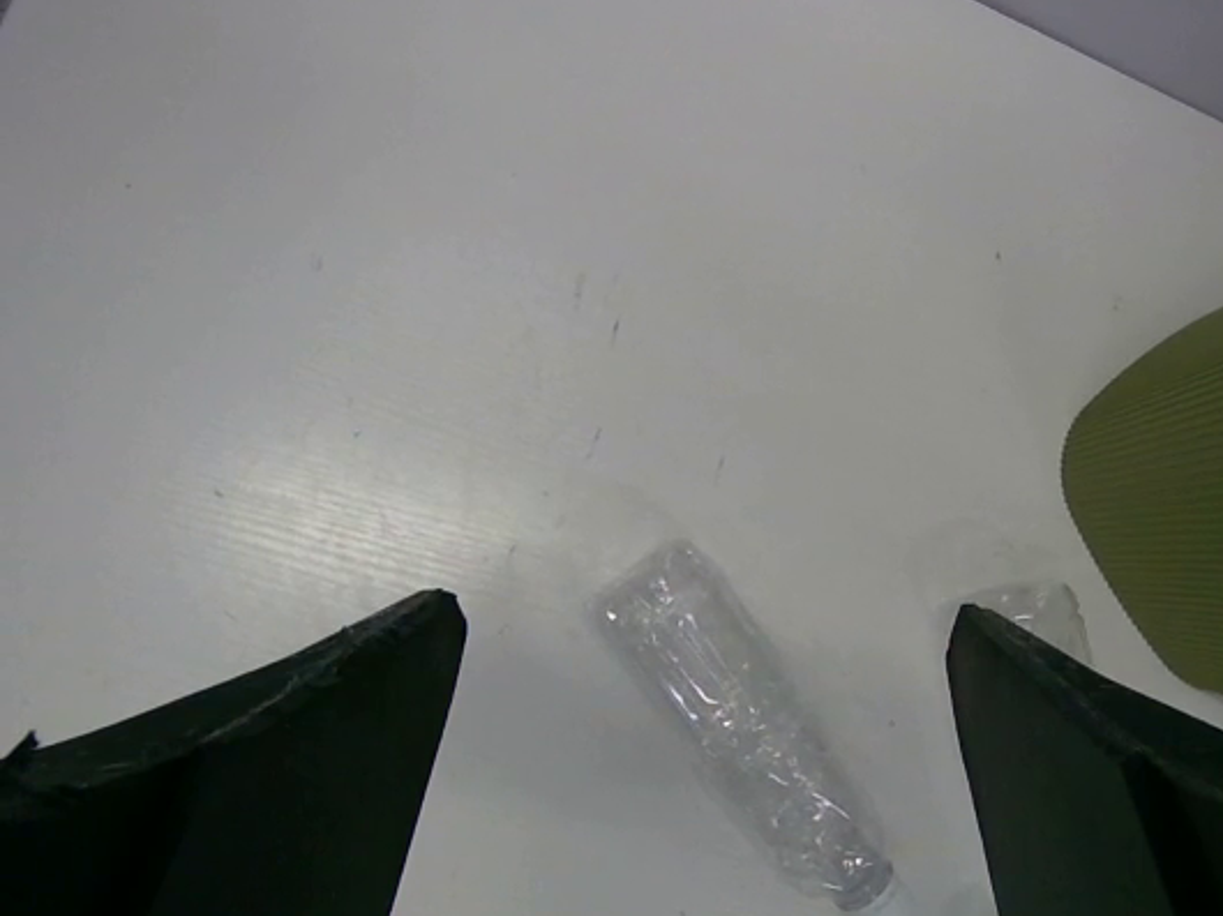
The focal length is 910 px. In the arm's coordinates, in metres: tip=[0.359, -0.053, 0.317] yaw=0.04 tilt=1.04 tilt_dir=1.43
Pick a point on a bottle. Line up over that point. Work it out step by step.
Bottle: pixel (674, 621)
Spot straight below the gripper: (549, 625)
Error right in the image: about 0.060 m
Error up in the image: about 0.002 m
Image right, in the arm's axes = (cos(yaw), sin(yaw)) = (cos(0.04), sin(0.04)) = (0.999, 0.040)
Image up, in the arm's axes = (-sin(yaw), cos(yaw)) = (-0.040, 0.999)
Move = error right * image right + error up * image up = 0.060 * (0.999, 0.040) + 0.002 * (-0.040, 0.999) = (0.060, 0.004) m
Goal = tip + move = (0.359, -0.053) + (0.060, 0.004) = (0.419, -0.049) m
Length of the move = sqrt(0.060^2 + 0.004^2) = 0.060 m
Lined up already (within 0.02 m)? 0.060 >= 0.02, so no
